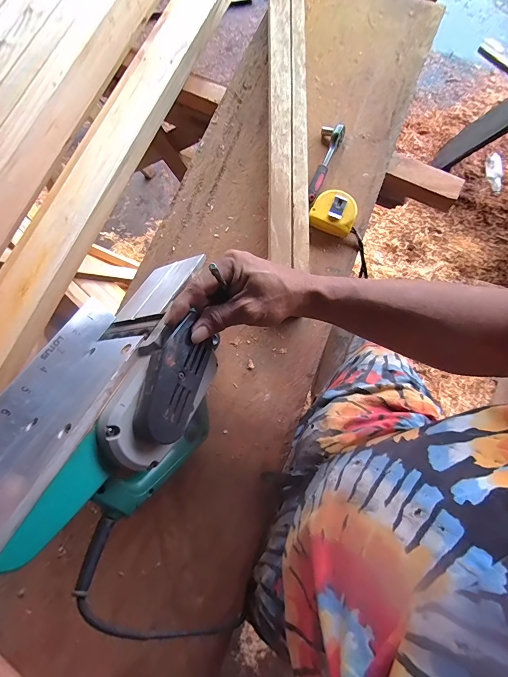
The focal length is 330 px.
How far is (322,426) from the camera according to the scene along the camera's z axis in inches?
19.13

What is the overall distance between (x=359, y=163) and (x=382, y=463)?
485 millimetres

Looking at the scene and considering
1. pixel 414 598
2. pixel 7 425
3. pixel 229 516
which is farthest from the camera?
pixel 229 516

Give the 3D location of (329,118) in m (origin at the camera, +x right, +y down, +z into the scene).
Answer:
(0.132, -0.388, 0.586)

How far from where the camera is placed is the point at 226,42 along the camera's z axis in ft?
5.88

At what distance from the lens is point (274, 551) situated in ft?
1.32

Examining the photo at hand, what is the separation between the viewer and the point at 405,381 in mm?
528

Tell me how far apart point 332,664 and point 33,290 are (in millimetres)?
572

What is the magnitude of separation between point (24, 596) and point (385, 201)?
0.87 meters

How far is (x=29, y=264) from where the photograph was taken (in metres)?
0.52

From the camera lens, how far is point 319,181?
53.1 cm

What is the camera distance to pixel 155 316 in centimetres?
35.7

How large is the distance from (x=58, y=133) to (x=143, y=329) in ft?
1.53

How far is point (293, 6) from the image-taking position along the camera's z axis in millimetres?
579

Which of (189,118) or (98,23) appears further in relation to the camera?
(189,118)

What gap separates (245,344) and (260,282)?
0.592 feet

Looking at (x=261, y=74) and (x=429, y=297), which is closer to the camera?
(x=429, y=297)

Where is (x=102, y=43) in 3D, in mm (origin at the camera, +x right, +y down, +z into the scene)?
(-274, -536, 604)

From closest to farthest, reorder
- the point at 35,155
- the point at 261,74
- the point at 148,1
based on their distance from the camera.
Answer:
1. the point at 35,155
2. the point at 261,74
3. the point at 148,1

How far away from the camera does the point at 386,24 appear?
2.071ft

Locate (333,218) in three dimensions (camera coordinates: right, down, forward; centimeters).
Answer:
(12.2, -18.3, 51.0)

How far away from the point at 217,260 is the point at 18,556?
16.40 inches

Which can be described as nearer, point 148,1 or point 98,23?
point 98,23
